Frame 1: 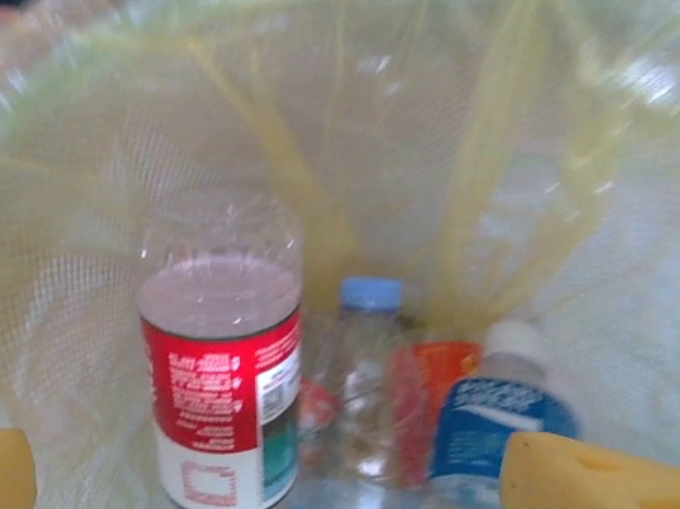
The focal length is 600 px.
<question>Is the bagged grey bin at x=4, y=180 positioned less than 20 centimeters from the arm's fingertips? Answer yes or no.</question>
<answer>yes</answer>
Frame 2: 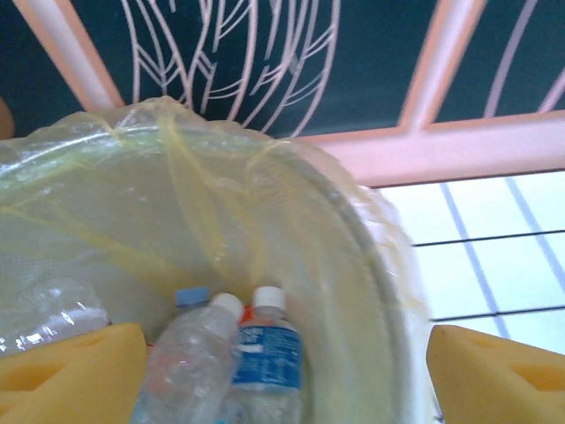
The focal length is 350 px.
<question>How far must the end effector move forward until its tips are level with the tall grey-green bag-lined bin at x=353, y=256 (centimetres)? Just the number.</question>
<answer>7.5</answer>
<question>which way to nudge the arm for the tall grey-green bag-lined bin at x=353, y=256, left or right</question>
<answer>right</answer>
